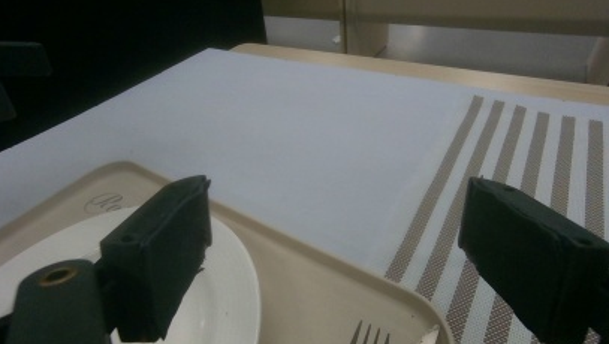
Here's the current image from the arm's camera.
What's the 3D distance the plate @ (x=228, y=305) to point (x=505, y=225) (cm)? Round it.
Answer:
18
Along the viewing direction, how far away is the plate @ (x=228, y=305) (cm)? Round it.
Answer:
21
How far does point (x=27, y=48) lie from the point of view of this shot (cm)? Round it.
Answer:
25
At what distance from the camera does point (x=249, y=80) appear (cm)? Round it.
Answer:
51
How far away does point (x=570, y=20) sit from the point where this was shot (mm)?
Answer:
1281
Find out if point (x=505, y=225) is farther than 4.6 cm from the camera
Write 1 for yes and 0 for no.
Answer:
1
